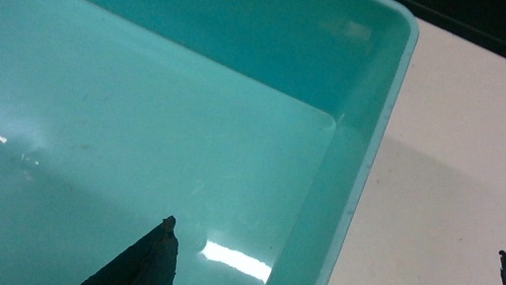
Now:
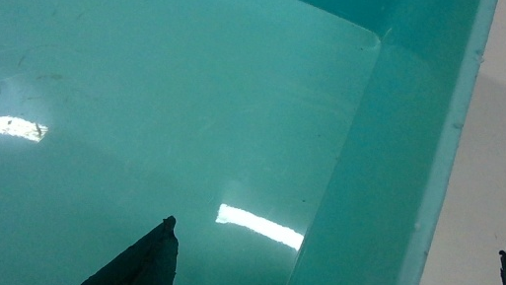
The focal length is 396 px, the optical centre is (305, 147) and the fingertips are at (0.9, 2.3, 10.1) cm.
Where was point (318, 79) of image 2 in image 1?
[287, 153]
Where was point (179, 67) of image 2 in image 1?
[179, 141]
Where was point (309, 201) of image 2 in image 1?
[275, 247]
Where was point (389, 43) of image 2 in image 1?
[342, 125]
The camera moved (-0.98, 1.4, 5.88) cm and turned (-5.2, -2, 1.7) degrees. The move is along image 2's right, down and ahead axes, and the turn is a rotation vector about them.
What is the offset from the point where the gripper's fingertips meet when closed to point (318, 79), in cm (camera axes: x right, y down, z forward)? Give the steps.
Match in image 1: (287, 153)
Lens distortion: small
Without the rotation = (287, 153) rotated by (5.2, 2, -1.7) degrees = (300, 117)
Parallax in y = 117 - 79 = 38 px
Pixels from centre = 117 - 147 = -30 px
Depth = (focal length × move down - pixels from centre × move ahead) / parallax = (396 × 1.4 - (-30) × 5.88) / 38 = (554.4 - (-176.4)) / 38 = 730.8 / 38 = 19.2 cm
Right of the camera = (x - centre x) × depth / focal length = (318 - 305) × 19.2 / 396 = 0.6 cm
Down from the camera = (y - centre y) × depth / focal length = (79 - 147) × 19.2 / 396 = -3.3 cm
From the fingertips = (right, down, depth) - fingertips = (0.6, -3.3, 19.2) - (0.9, 2.3, 10.1) = (-0.3, -5.6, 9.1) cm
If I closed now, would that point be between the fingertips? no
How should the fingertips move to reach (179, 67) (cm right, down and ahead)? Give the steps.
Match in image 1: (179, 141)
Lens distortion: small
Without the rotation = (179, 141) rotated by (5.2, 2, -1.7) degrees = (193, 109)
Parallax in y = 109 - 67 = 42 px
Pixels from centre = 109 - 147 = -38 px
Depth = (focal length × move down - pixels from centre × move ahead) / parallax = (396 × 1.4 - (-38) × 5.88) / 42 = (554.4 - (-223.44)) / 42 = 777.84 / 42 = 18.5 cm
Right of the camera = (x - centre x) × depth / focal length = (179 - 305) × 18.5 / 396 = -5.9 cm
Down from the camera = (y - centre y) × depth / focal length = (67 - 147) × 18.5 / 396 = -3.7 cm
From the fingertips = (right, down, depth) - fingertips = (-5.9, -3.7, 18.5) - (0.9, 2.3, 10.1) = (-6.8, -6.0, 8.4) cm
If I closed now, would that point be between the fingertips? no
